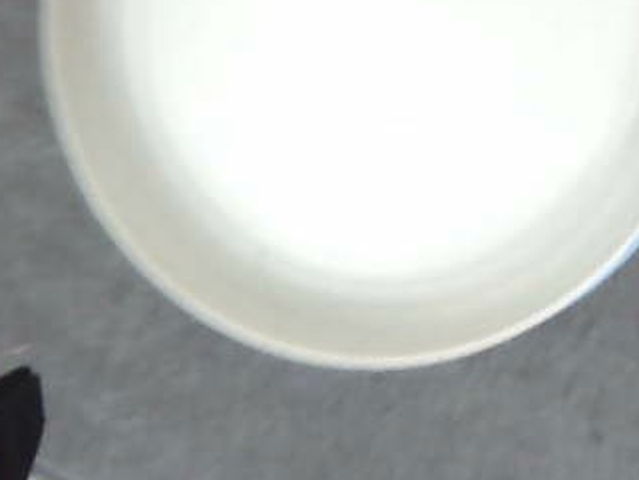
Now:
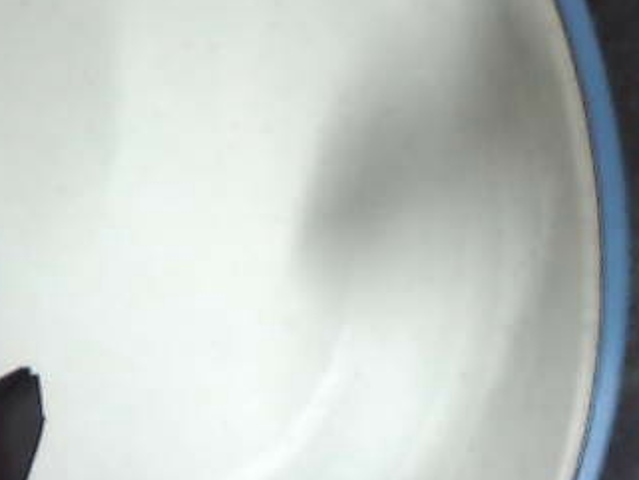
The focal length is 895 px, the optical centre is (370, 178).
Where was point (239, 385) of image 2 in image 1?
[463, 132]
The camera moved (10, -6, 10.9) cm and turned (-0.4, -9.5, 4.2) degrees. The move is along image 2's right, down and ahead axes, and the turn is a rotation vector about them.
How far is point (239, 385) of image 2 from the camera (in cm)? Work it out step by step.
Same point in image 1: (463, 132)
Lens distortion: small
Without the rotation = (463, 132) rotated by (0.4, 9.5, -4.2) degrees = (613, 112)
Parallax in x = 613 − 239 = 374 px
Pixels from centre = 613 − 370 = 243 px
Depth = (focal length × move right − pixels from centre × move ahead) / parallax = (895 × 10 − 243 × 10.9) / 374 = (8950 − 2648.7) / 374 = 6301.3 / 374 = 16.8 cm
